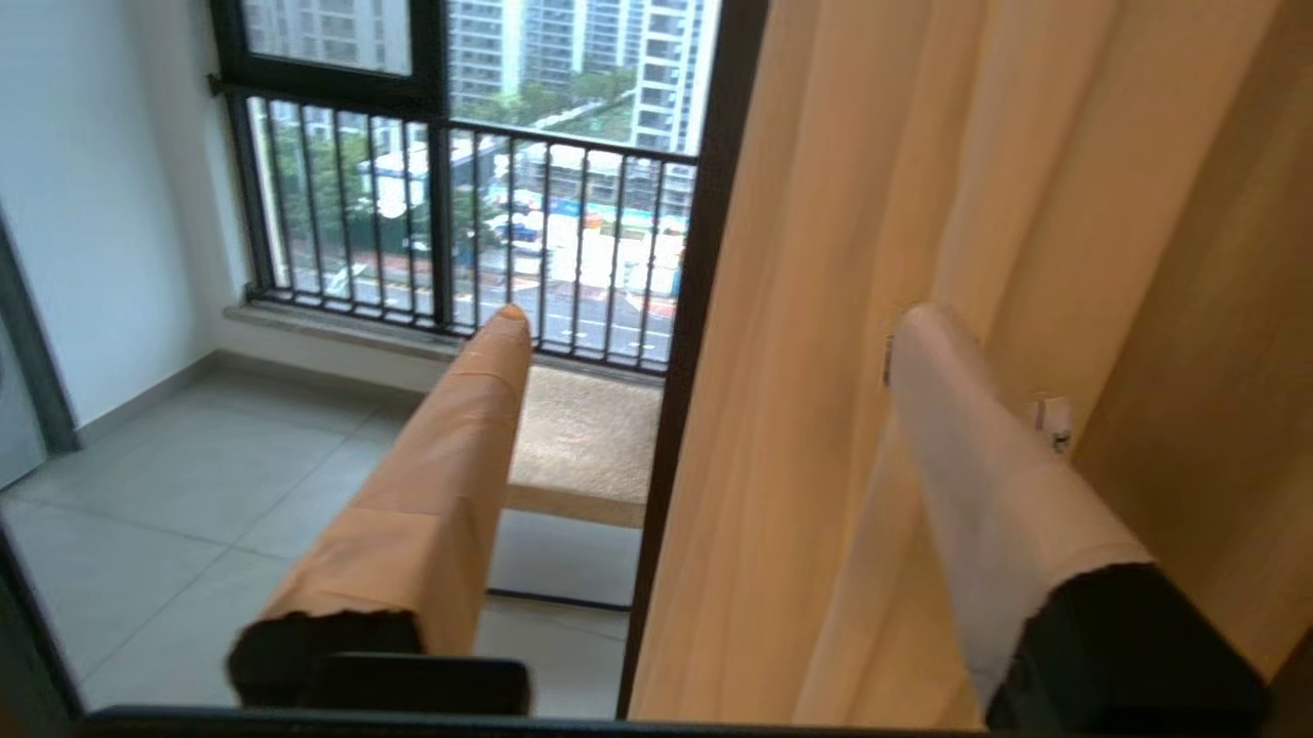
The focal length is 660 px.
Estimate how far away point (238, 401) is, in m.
2.475
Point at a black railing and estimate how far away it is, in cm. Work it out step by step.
Position in the image: (549, 232)
Opposite edges: (429, 331), (464, 120)
Size in pixels = √((464 − 429)² + (331 − 120)²) = 214 px
Actual size ≈ 81.1 cm
Depth = focal length × actual size / size in pixels = 660 × 81.1 / 214 = 250.1 cm
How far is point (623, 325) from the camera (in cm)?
242.5
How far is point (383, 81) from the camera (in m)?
2.178
